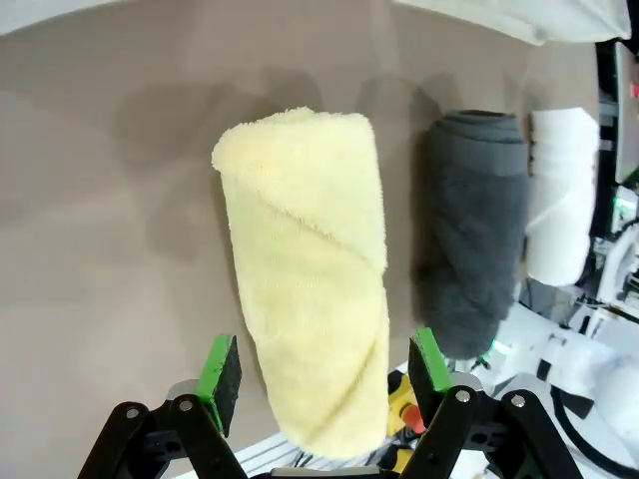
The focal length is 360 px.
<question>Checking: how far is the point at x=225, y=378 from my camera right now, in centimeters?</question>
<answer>It's about 11.5 cm away.</answer>
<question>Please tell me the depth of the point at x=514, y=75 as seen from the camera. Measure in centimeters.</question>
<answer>Somewhere near 32.8 cm.</answer>
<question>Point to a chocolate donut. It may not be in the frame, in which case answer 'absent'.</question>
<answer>absent</answer>
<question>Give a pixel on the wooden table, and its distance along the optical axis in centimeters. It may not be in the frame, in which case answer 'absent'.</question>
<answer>absent</answer>
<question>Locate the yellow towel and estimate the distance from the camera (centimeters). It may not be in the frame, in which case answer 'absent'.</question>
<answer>x=310, y=269, 16.3 cm</answer>
